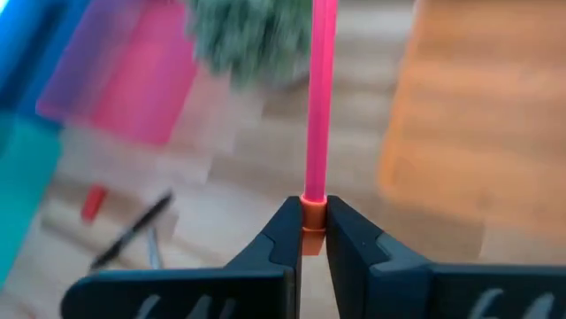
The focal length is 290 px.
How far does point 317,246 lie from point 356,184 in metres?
0.198

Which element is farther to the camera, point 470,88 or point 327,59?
point 470,88

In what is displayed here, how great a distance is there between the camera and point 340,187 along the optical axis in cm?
29.5

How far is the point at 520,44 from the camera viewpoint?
276 millimetres

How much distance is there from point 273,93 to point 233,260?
31.0cm

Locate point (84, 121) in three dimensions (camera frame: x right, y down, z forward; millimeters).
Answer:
(-316, -59, 439)

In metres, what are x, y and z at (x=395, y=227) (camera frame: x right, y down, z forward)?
(0.100, 0.063, 0.268)

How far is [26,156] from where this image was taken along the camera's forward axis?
0.398 metres

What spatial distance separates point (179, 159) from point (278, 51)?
19.9cm

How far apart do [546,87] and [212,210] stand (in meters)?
0.355

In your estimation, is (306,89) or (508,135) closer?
(508,135)

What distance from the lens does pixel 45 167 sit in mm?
425

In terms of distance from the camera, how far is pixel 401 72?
0.309 meters

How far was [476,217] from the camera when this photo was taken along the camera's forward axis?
249mm

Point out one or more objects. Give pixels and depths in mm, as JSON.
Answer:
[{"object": "pink pencil", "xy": [318, 98], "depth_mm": 88}]

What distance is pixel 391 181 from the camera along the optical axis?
0.281m

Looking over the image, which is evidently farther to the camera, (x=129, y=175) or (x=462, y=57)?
(x=129, y=175)

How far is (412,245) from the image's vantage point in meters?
0.259
